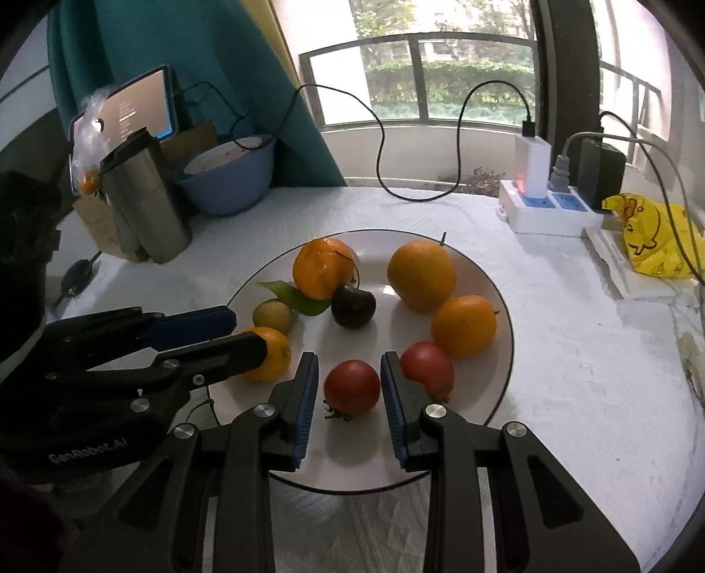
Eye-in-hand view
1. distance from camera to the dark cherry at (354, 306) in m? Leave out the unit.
0.158
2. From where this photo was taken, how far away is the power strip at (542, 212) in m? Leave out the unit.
0.195
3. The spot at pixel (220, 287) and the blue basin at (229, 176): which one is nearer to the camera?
spot at pixel (220, 287)
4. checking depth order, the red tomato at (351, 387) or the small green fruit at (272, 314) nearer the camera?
red tomato
